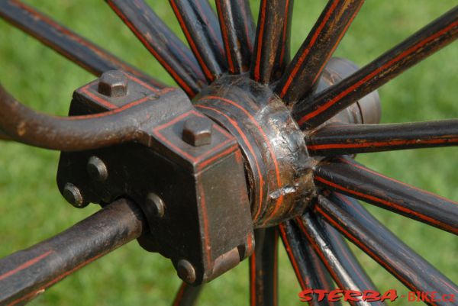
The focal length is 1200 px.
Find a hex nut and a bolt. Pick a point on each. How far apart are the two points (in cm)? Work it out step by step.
Hex nut: at (198, 131), depth ≈ 64.0 cm
Bolt: at (113, 84), depth ≈ 66.6 cm
Offset across the image ≈ 5.5 cm
Depth offset = 66.6 - 64.0 = 2.6 cm
Total distance = √(offset across the image² + depth offset²) = √(5.5² + 2.6²) = 6.1 cm
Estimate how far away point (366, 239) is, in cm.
73.0
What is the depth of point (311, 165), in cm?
74.5
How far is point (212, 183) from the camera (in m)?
0.65
